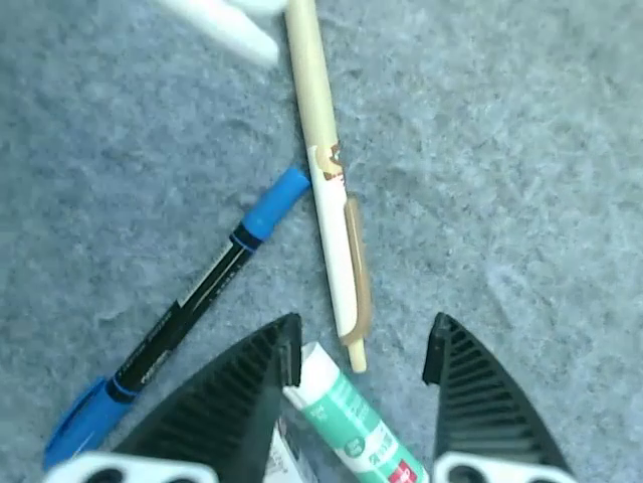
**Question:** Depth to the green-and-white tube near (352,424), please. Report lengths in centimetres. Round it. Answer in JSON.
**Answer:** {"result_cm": 15}

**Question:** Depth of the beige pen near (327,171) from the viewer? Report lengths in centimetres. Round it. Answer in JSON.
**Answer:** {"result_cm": 15}

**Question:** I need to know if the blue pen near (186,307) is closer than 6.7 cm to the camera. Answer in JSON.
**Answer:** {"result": false}

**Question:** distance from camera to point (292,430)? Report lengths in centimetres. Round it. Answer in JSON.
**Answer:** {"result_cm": 17}

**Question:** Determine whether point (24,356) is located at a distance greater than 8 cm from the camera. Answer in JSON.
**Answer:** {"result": true}

